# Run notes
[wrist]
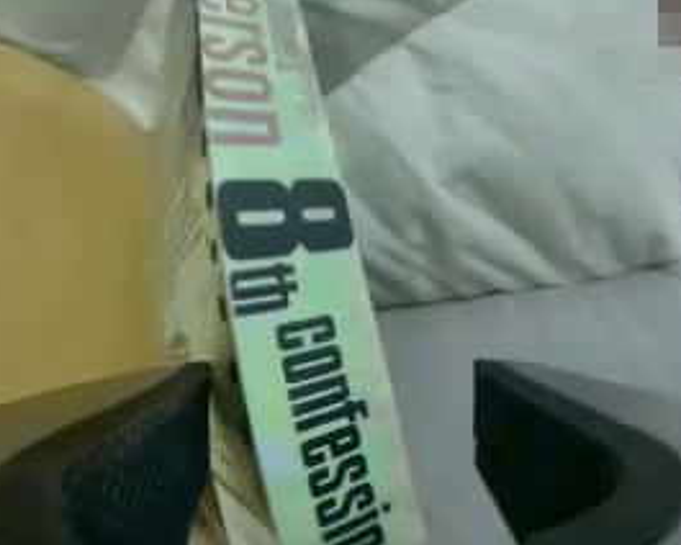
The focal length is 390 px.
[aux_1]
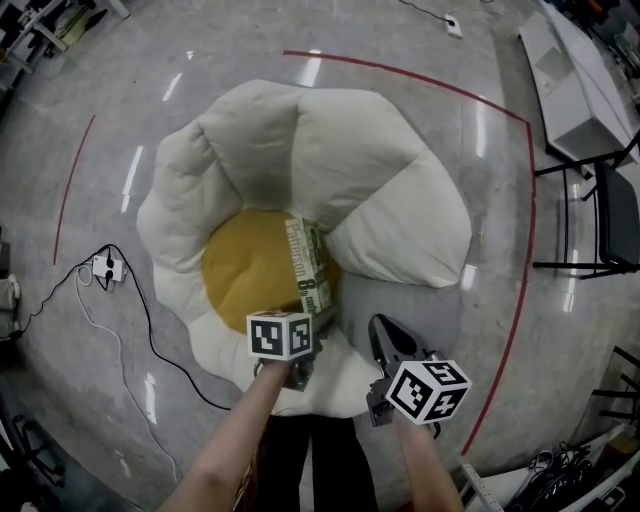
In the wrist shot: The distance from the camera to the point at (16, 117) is 20 cm.
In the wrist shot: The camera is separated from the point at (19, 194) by 19 cm.
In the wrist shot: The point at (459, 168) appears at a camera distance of 21 cm.
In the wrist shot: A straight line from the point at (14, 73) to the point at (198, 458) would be 29 cm long.
